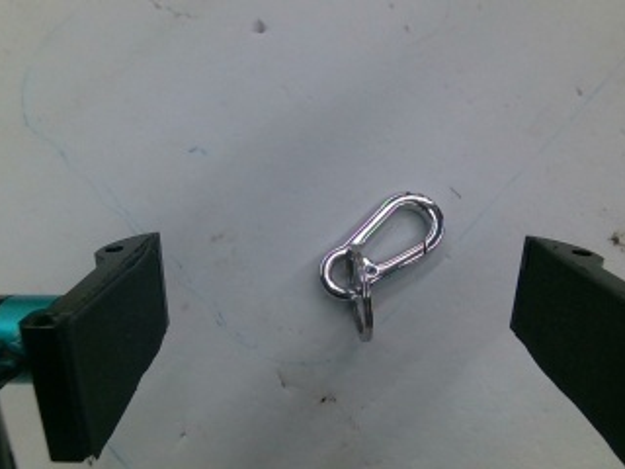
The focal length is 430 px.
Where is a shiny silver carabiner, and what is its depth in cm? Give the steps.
Pixel: (368, 270)
Edges: (347, 297), (420, 196)
Size in pixels = √((420 − 347)² + (297 − 196)²) = 125 px
True size ≈ 4.5 cm
Distance from the camera = focal length × true size ÷ size in pixels = 430 × 4.5 ÷ 125 = 15.5 cm
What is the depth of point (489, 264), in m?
0.148
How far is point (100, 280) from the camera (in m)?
0.076
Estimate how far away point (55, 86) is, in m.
0.170
